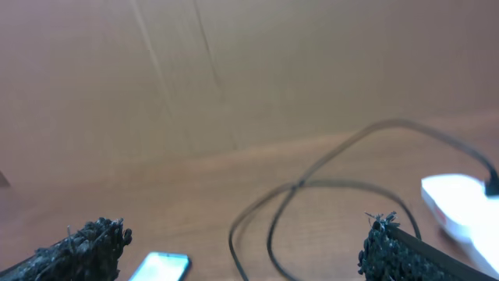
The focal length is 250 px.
The phone at column 164, row 266 right of the gripper? Write 1 for yes and 0 for no.
=> 0
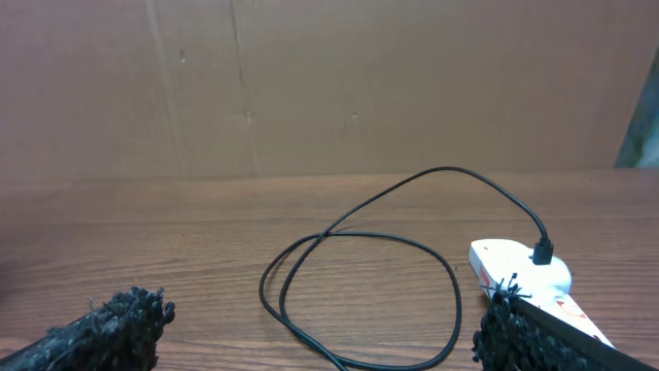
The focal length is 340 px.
The black plug at column 543, row 251 right of the gripper? Write 1 for yes and 0 for no.
=> 1
